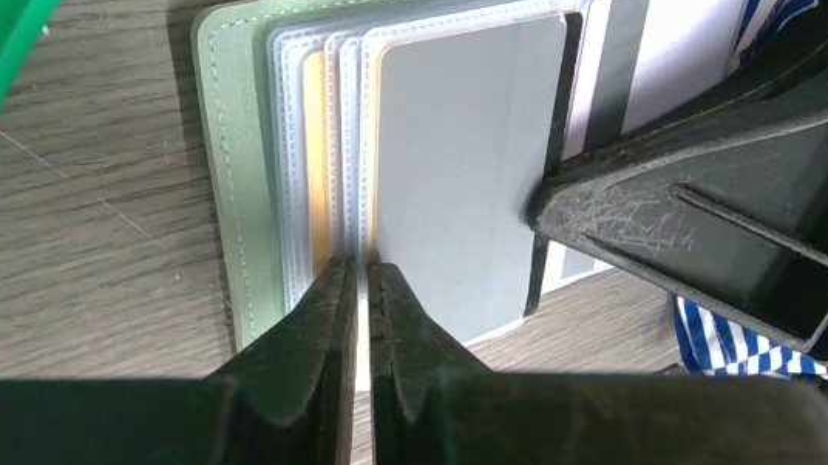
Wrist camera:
**Question:** The camera is staying still. Which way should the greyish-white credit card at (672, 34) move so it's centred from side to side in the photo?
**Answer:** left

**Question:** What lateral direction should the gripper take to retreat from the card holder at (232, 183)?
**Answer:** right

**Question:** What horizontal direction, left or right, takes the greyish-white credit card at (672, 34) to the tan-gold credit card at (317, 152) in this picture?
**Answer:** left

**Question:** Looking from the tan-gold credit card at (317, 152) in the image, is the greyish-white credit card at (672, 34) up or down?
**Answer:** up

**Question:** On the screen, to get to the card holder at (232, 183), which vertical direction does the greyish-white credit card at (672, 34) need to take?
**Answer:** down

